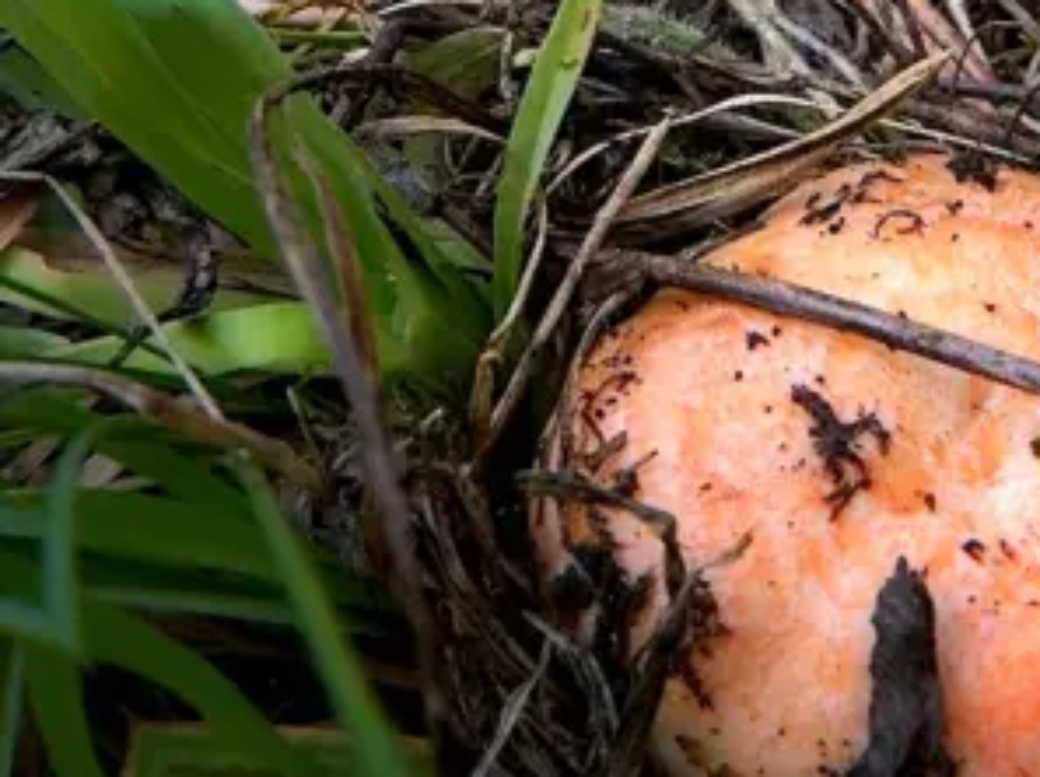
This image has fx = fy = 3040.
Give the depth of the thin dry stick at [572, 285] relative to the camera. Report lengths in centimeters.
Looks like 27.7 centimeters.
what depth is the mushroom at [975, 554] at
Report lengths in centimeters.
Maybe 25.5 centimeters.
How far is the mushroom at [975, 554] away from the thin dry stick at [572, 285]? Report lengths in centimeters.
It comes to 4.7 centimeters.
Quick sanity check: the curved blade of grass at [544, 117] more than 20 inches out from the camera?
Nope
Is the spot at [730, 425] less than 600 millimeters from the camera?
Yep
